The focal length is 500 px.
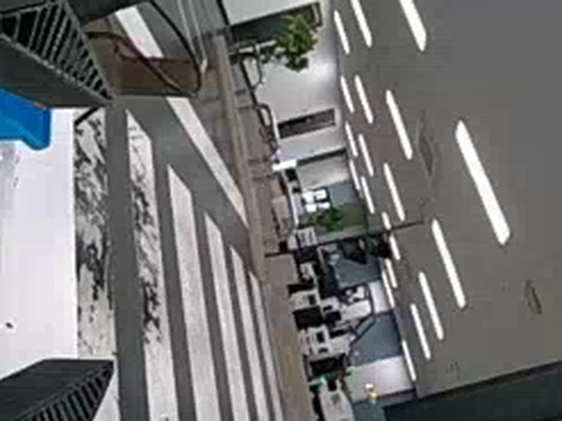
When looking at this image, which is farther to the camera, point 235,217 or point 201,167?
point 235,217

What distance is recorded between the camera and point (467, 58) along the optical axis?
4500 millimetres

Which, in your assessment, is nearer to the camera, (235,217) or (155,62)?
(155,62)

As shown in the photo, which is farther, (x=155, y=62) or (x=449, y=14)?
(x=449, y=14)

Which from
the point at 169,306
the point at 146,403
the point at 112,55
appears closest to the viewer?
the point at 112,55

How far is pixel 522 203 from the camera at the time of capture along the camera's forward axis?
4.033m

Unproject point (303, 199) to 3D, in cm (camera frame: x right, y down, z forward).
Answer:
(39.0, -18.9, 855.1)

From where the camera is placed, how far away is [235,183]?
24.141ft

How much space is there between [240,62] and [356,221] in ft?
10.936

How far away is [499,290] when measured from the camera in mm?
5057

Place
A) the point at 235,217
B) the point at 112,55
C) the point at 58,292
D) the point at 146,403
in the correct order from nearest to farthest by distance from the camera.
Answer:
the point at 58,292
the point at 112,55
the point at 146,403
the point at 235,217

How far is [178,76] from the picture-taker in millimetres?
2235

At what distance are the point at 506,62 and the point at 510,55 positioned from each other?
0.277 feet

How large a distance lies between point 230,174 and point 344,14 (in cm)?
316.8

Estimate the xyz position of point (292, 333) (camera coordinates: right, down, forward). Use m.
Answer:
(0.174, 1.911, 7.599)

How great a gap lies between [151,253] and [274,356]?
160.09 inches

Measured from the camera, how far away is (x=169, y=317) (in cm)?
320.7

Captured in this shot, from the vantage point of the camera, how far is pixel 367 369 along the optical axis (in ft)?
32.198

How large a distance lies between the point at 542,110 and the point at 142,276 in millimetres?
2852

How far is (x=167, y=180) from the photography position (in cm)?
393.7

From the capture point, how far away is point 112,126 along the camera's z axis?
3.133 meters

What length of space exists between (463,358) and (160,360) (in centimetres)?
563.6

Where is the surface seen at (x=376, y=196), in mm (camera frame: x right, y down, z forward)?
(1535, -214, 7960)
